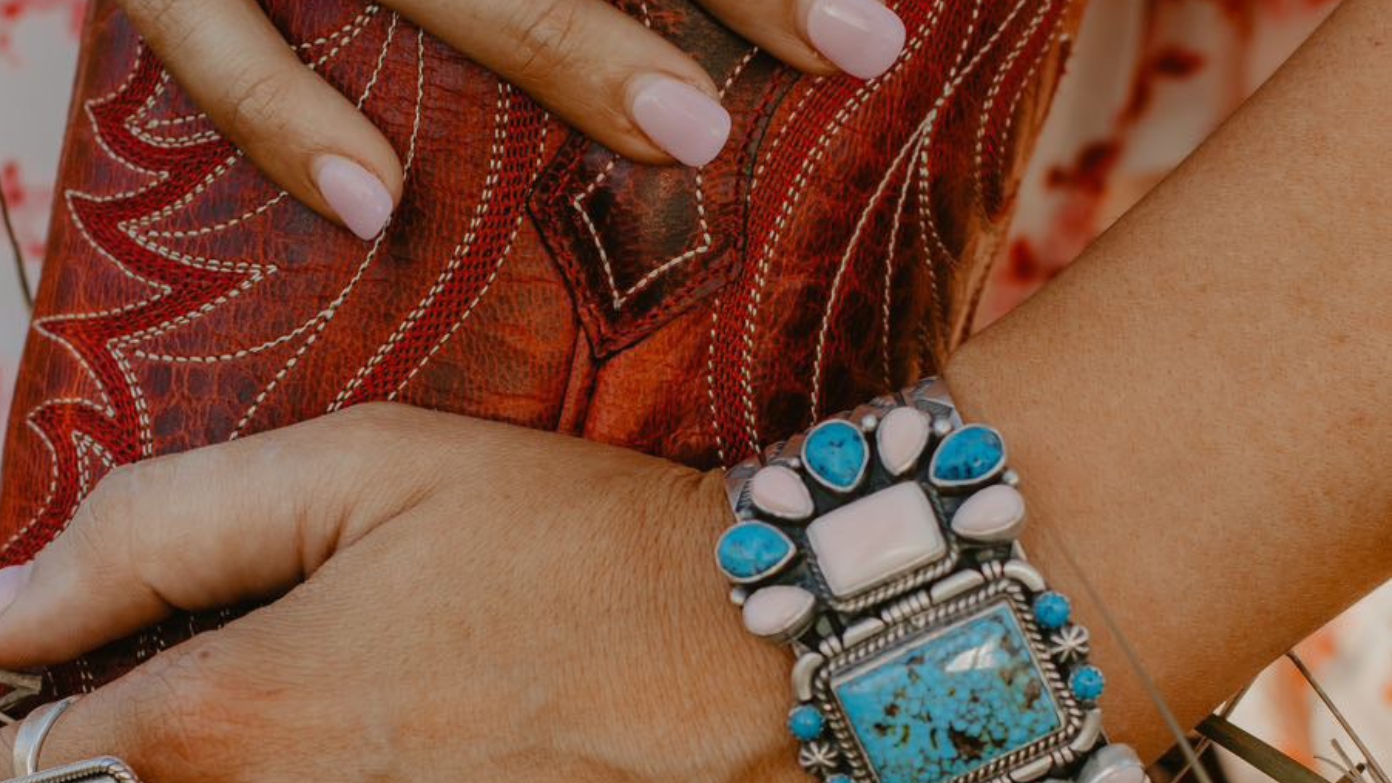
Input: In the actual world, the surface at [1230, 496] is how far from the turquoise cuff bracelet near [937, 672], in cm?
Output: The direct distance between the surface at [1230, 496] and the turquoise cuff bracelet near [937, 672] works out to 5.3 centimeters.
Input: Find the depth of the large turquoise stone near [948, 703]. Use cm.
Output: Relative to the camera, the large turquoise stone near [948, 703] sits at a depth of 35.0 centimeters.
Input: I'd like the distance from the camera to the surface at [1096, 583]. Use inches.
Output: The camera sees the surface at [1096, 583] at a depth of 14.2 inches.
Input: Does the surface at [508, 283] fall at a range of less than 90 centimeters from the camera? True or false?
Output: True
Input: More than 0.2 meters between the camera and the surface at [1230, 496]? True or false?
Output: True
